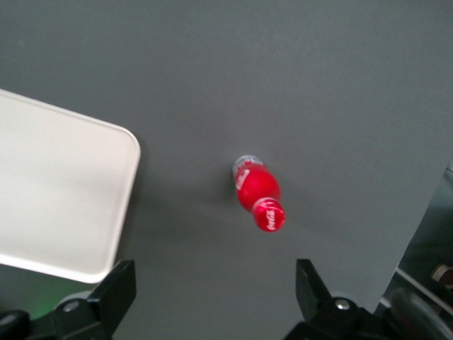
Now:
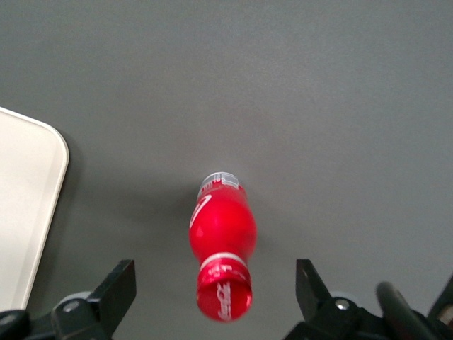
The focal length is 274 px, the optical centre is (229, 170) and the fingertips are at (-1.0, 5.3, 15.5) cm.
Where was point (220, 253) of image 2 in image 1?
[263, 198]
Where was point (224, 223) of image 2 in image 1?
[261, 184]
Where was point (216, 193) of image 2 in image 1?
[251, 168]
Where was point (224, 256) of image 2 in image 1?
[266, 199]
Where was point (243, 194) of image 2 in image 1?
[267, 169]
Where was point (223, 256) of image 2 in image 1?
[266, 199]
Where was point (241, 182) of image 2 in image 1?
[263, 161]
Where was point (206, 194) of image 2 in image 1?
[243, 170]
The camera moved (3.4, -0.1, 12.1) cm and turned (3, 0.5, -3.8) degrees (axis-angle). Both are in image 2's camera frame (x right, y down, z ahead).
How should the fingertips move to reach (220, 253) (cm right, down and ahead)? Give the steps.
Match in image 1: (263, 198)
Lens distortion: small
Corrected for the turn = (263, 198) rotated by (-3, -0.5, 3.8) degrees = (258, 215)
Disparity in x = 258 - 220 = 38 px
Pixels from centre = 258 - 229 = 29 px
Depth = (focal length * move right - pixels from centre * move ahead) / disparity = (274 * 3.4 - 29 * 12.1) / 38 = (931.6 - 350.9) / 38 = 580.7 / 38 = 15.3 cm
Right of the camera = (x - centre x) * depth / focal length = (220 - 229) * 15.3 / 274 = -0.5 cm
Down from the camera = (y - centre y) * depth / focal length = (253 - 170) * 15.3 / 274 = 4.6 cm
Offset = (right, down, depth) - fingertips = (-0.5, 4.6, 15.3) - (-1.0, 5.3, 15.5) = (0.5, -0.7, -0.2) cm
Between the fingers? yes
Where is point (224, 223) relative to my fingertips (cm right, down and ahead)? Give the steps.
Match in image 1: (261, 184)
Lens distortion: small
Corrected for the turn = (261, 184) rotated by (-3, -0.5, 3.8) degrees = (257, 200)
Disparity in x = 257 - 224 = 33 px
Pixels from centre = 257 - 229 = 28 px
Depth = (focal length * move right - pixels from centre * move ahead) / disparity = (274 * 3.4 - 28 * 12.1) / 33 = (931.6 - 338.8) / 33 = 592.8 / 33 = 18.0 cm
Right of the camera = (x - centre x) * depth / focal length = (224 - 229) * 18.0 / 274 = -0.3 cm
Down from the camera = (y - centre y) * depth / focal length = (223 - 170) * 18.0 / 274 = 3.5 cm
Offset = (right, down, depth) - fingertips = (-0.3, 3.5, 18.0) - (-1.0, 5.3, 15.5) = (0.7, -1.8, 2.5) cm
Between the fingers? no
